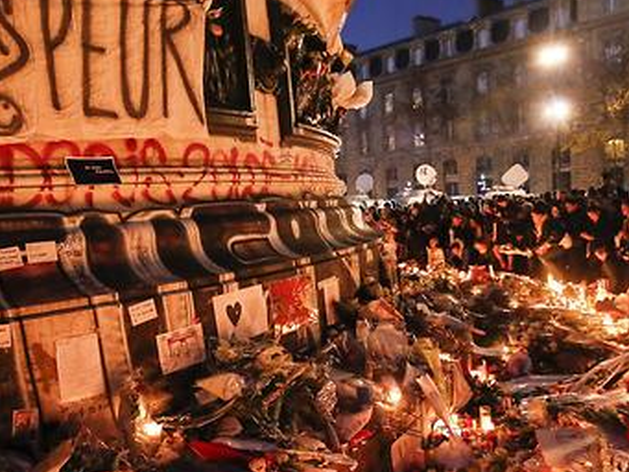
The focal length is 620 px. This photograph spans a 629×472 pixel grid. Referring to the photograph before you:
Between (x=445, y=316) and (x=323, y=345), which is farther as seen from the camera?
(x=445, y=316)

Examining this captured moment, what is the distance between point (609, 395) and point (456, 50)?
5764cm

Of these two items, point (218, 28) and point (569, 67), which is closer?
point (218, 28)

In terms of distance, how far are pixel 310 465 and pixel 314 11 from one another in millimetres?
7148

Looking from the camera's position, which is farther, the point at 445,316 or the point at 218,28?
the point at 445,316

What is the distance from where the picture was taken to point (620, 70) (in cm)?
4343

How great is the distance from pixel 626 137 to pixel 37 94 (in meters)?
43.9

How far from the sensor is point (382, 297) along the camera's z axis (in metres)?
7.56

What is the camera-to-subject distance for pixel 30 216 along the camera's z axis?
435cm

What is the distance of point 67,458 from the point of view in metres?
3.41

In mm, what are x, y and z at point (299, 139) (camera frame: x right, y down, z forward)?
(-208, -1212, 7848)

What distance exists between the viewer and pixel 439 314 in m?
7.80

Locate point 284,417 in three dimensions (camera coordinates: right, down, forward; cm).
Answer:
(-22, 128, 436)

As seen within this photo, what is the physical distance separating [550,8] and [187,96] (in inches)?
2093

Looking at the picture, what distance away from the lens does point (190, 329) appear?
4815 millimetres

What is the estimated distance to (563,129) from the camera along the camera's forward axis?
48.3 meters

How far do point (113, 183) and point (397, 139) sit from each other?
61.0m

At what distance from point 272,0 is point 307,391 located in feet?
15.8

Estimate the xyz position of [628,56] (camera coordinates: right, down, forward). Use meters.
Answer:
(20.78, -12.00, 43.86)

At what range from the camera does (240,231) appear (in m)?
5.90

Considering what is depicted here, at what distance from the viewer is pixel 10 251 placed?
4147 millimetres

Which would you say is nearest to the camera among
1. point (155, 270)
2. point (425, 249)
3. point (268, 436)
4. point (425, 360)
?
point (268, 436)

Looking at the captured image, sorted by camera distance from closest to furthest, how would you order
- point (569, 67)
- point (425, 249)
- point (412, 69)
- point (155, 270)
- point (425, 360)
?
point (155, 270) < point (425, 360) < point (425, 249) < point (569, 67) < point (412, 69)
